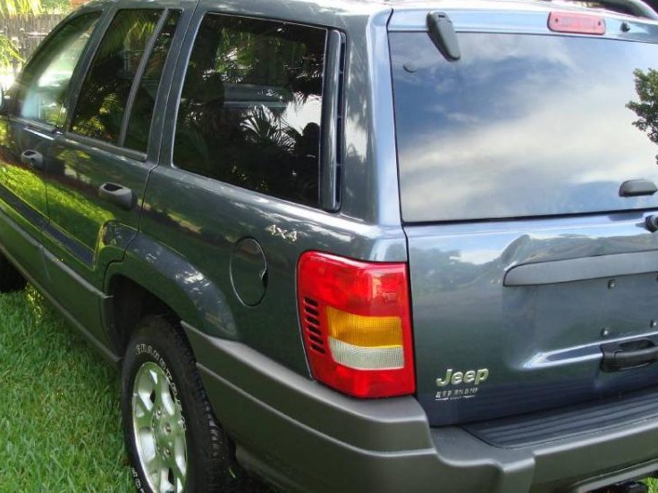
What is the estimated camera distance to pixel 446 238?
7.02 feet

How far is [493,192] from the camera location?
2259 mm

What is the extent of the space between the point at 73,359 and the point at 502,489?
2.89 metres

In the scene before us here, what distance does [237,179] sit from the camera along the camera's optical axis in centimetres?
255

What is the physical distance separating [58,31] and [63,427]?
6.85 feet

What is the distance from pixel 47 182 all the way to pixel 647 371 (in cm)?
274

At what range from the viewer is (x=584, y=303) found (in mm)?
2348

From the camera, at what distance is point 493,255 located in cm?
218

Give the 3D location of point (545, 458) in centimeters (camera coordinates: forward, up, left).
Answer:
(217, -58, -59)

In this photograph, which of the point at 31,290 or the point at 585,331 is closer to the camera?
the point at 585,331

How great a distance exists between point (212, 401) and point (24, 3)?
8.67 meters

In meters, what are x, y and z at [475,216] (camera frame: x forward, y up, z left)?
(2.21, 0.08, -0.40)

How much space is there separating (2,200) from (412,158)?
10.2 ft

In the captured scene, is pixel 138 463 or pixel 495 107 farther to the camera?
pixel 138 463

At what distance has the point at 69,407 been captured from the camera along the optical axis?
380 cm

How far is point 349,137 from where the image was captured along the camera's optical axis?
2.20m

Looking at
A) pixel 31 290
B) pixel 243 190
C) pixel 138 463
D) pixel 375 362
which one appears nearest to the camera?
pixel 375 362

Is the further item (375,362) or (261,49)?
(261,49)

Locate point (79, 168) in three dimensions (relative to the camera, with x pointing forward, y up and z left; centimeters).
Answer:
(342, 34, 108)

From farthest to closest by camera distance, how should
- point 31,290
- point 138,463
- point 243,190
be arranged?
1. point 31,290
2. point 138,463
3. point 243,190

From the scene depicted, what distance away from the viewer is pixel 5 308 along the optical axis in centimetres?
494

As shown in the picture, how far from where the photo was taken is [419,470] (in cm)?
208

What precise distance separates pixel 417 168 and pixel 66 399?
2.48m
